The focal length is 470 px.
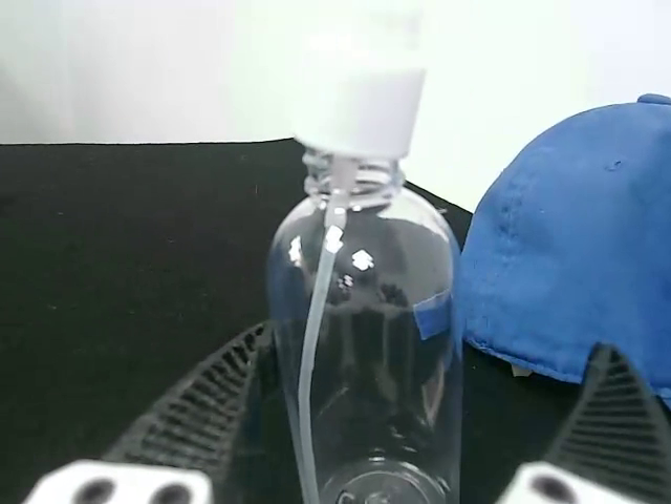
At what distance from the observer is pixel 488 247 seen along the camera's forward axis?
0.754ft

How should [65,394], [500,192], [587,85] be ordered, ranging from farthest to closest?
[587,85] → [500,192] → [65,394]

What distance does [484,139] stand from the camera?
0.44 m

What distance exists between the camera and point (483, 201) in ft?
0.79

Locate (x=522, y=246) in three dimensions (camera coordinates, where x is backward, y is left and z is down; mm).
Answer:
(-216, -88, 0)

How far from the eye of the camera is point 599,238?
19.7cm

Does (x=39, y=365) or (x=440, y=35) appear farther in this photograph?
(x=440, y=35)

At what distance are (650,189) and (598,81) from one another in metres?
0.21

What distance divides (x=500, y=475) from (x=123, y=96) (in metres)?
0.80

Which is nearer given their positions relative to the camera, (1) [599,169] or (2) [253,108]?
(1) [599,169]

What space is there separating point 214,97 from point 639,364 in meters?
0.58

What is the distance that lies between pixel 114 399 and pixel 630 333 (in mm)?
194

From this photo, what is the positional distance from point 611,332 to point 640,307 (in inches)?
0.58

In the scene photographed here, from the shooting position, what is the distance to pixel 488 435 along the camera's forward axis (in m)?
0.17

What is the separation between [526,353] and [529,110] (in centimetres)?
27.2

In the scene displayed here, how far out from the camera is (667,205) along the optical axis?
0.19 m

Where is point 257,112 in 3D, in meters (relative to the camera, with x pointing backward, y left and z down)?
(-0.600, 0.091, -0.169)

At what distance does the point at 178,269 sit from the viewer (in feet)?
0.73

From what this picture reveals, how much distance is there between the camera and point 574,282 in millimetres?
199

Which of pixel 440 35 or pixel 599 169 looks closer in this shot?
pixel 599 169

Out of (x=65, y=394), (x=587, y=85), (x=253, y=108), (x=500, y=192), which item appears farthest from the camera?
(x=253, y=108)

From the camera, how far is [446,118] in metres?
0.46

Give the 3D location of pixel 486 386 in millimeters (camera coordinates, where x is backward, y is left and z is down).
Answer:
(-193, -64, 57)
